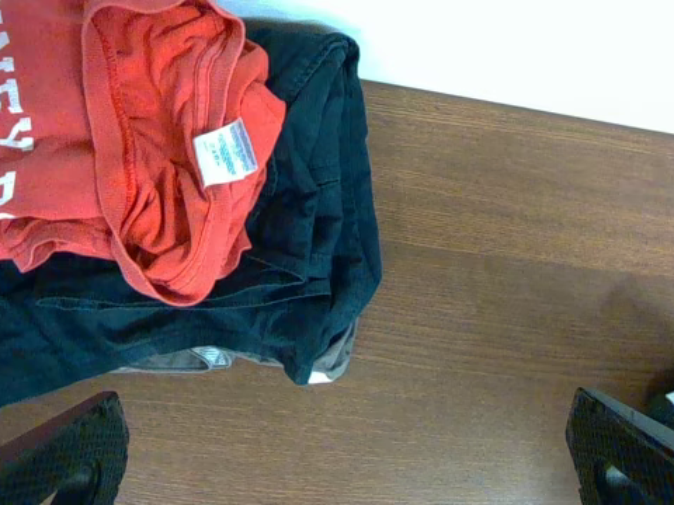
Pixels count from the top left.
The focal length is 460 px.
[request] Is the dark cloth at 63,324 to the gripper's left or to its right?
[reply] left
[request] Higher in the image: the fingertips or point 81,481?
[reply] the fingertips
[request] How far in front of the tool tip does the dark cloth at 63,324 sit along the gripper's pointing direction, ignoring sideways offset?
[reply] 7.0in
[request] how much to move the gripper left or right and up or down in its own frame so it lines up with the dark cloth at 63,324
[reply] 7.5in to the left / 4.0in down
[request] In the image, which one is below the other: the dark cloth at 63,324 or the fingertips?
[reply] the fingertips
